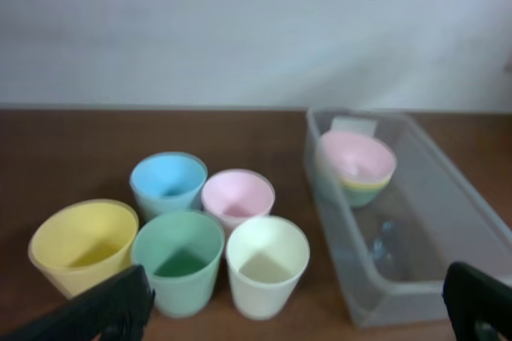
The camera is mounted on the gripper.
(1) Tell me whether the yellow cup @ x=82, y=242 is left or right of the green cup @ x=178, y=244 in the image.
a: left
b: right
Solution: a: left
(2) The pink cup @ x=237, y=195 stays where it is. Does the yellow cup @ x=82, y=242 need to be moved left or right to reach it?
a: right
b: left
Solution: a: right
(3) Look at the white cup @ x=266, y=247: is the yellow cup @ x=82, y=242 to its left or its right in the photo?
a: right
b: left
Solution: b: left
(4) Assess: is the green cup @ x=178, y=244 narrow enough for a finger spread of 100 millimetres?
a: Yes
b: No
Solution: a: Yes
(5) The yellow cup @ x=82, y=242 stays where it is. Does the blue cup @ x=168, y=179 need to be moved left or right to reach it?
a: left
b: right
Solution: a: left
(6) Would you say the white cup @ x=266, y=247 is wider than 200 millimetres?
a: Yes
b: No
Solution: b: No
